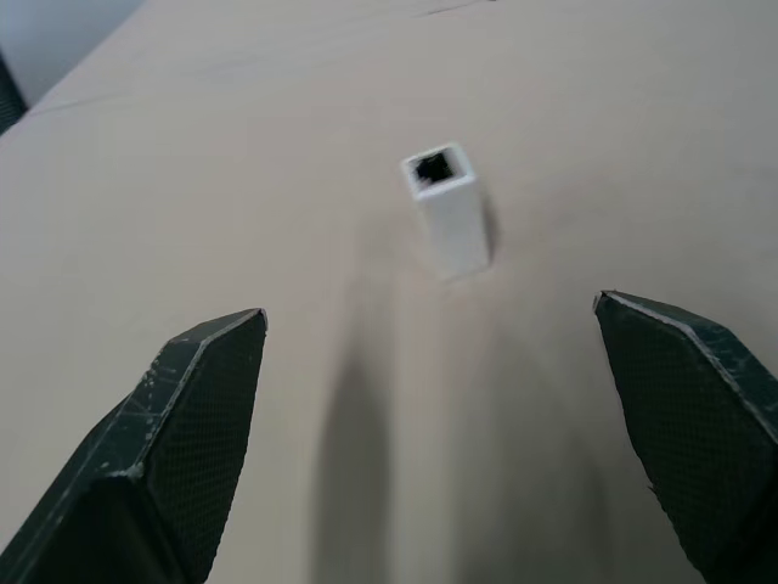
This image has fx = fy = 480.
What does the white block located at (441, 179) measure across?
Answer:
1.6 centimetres
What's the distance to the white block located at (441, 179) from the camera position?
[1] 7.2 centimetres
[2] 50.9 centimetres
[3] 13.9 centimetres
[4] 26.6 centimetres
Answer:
3
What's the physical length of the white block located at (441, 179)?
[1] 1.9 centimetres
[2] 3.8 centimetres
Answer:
2
